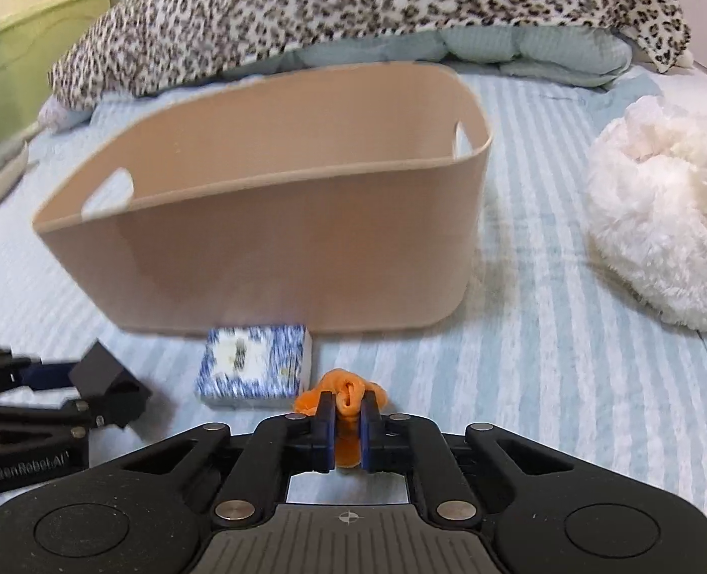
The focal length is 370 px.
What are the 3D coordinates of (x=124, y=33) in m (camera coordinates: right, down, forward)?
(-0.544, -0.631, 0.629)

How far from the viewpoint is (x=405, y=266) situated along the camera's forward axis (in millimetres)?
177

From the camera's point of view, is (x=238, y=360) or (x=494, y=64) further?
(x=494, y=64)

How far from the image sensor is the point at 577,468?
6.2cm

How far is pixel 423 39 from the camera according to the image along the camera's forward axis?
59.9 centimetres

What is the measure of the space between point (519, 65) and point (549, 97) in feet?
0.544

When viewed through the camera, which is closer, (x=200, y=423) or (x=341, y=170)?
(x=341, y=170)

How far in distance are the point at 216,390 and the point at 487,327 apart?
0.164 m

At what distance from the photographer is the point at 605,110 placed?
1.528ft

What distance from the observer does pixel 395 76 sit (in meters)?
0.275

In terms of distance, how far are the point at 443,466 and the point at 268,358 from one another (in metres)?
0.145

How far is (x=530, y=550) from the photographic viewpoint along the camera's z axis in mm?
42

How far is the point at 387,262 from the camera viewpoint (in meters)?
0.176

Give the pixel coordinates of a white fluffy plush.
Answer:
(672,223)

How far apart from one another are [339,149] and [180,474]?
0.310m

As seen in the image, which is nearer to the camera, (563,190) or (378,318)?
(378,318)

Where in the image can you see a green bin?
(14, 52)

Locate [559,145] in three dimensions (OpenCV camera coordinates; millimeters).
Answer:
(246, -174, 381)

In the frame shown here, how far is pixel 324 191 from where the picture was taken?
14.4cm

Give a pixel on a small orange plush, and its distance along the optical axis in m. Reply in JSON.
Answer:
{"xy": [347, 398], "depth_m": 0.123}
